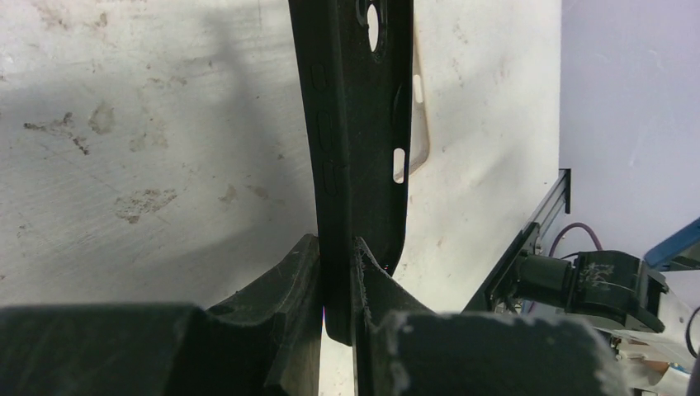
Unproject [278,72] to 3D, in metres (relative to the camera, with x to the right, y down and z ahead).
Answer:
(-0.033, -0.063, 0.171)

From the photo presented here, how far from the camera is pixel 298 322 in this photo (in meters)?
0.08

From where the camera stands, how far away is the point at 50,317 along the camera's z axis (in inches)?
1.33

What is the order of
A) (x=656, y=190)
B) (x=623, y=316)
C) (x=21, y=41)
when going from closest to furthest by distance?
(x=21, y=41)
(x=623, y=316)
(x=656, y=190)

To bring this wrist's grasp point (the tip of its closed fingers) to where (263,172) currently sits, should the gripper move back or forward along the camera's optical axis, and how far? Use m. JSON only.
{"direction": "forward", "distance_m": 0.022}

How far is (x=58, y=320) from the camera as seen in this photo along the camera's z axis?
0.110 feet

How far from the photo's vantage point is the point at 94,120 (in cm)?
11.9

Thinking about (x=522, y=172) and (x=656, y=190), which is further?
(x=656, y=190)

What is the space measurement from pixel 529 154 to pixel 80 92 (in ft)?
1.65

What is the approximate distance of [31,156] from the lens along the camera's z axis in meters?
0.11

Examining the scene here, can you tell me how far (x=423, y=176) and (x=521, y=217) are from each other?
0.27 metres

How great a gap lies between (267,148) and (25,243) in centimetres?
9.5

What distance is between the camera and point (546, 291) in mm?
434

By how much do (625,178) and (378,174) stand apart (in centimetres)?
66.5

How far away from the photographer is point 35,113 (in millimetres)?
108

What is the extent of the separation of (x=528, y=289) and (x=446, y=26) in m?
0.34

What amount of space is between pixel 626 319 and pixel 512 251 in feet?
0.45

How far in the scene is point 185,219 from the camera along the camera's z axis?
14.6cm

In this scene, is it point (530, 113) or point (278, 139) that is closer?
point (278, 139)

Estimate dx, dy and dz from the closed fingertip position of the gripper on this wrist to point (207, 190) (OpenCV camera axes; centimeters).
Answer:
(-5.5, -2.2, 0.2)

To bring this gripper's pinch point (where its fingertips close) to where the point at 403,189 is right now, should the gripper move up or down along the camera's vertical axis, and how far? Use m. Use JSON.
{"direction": "up", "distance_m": 0.024}

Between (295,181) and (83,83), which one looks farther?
(295,181)

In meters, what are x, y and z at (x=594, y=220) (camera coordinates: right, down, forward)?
(0.474, 0.035, 0.679)

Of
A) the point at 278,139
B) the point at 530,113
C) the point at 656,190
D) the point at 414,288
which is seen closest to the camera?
the point at 278,139

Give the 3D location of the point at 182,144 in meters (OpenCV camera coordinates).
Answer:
(-0.066, -0.023, 0.141)

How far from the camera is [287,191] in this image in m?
0.18

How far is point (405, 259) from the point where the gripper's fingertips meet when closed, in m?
0.14
